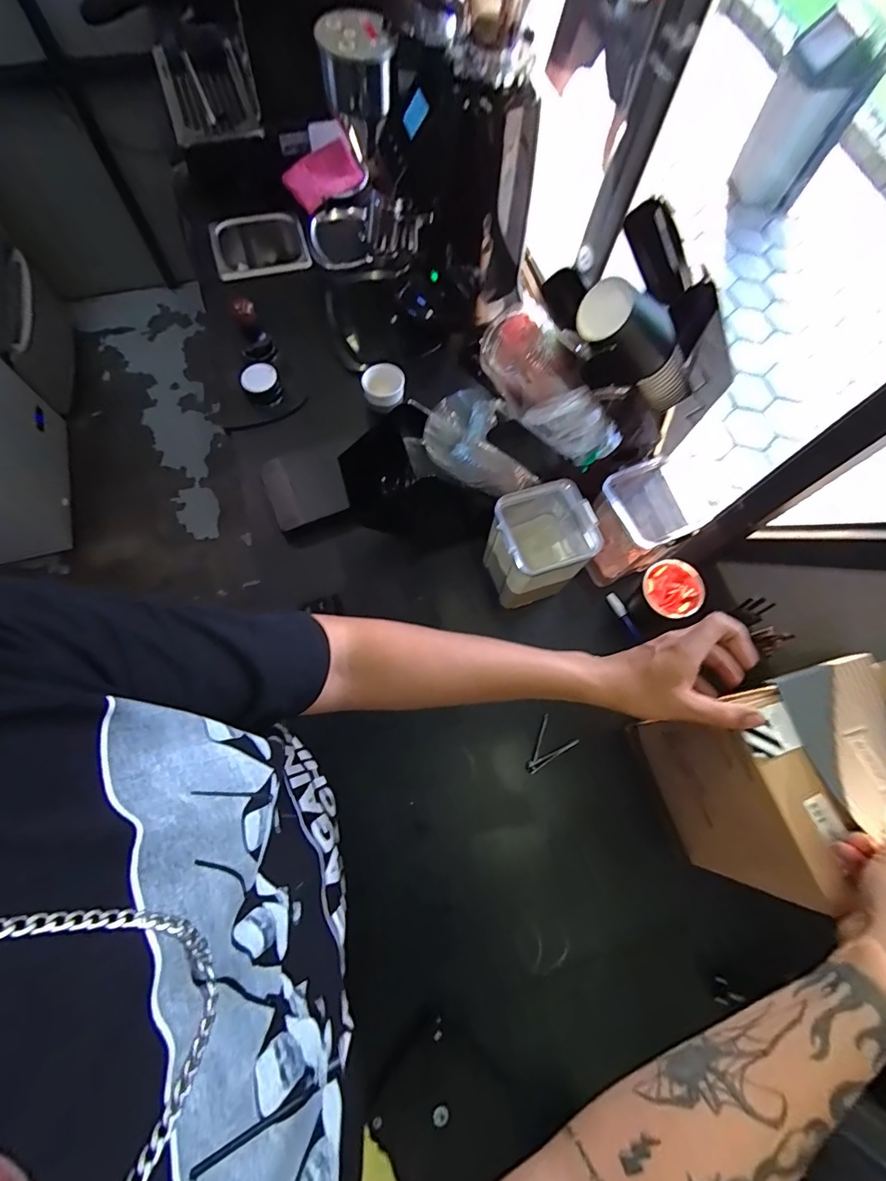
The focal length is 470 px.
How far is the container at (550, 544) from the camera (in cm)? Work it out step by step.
Edge pixels: (483, 563), (597, 518)
Actual size parallel to the image plane ≈ 17.2 cm
Size in the image = √((597 - 483)² + (563 - 518)²) = 123 px
Distance = focal length × actual size / size in the image = 470 × 17.2 / 123 = 65.7 cm
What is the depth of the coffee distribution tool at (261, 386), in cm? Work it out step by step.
Edge pixels: (261, 361), (261, 405)
Actual size parallel to the image plane ≈ 7.4 cm
Size in the image = 405 - 361 = 44 px
Distance = focal length × actual size / size in the image = 470 × 7.4 / 44 = 79.0 cm
